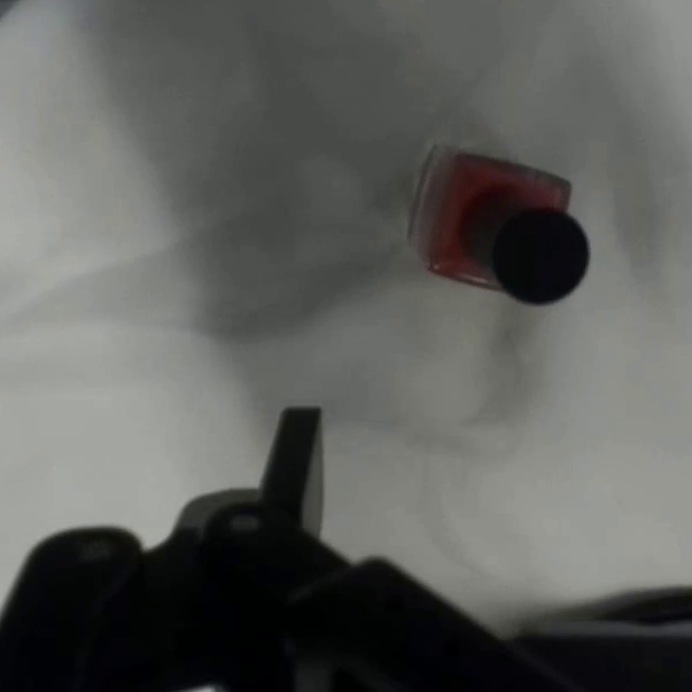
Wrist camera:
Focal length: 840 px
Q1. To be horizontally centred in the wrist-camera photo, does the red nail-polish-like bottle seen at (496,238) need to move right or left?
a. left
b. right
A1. a. left

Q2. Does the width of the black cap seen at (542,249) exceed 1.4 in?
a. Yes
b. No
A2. b. No

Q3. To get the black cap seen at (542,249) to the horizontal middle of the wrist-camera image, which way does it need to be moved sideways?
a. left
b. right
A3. a. left

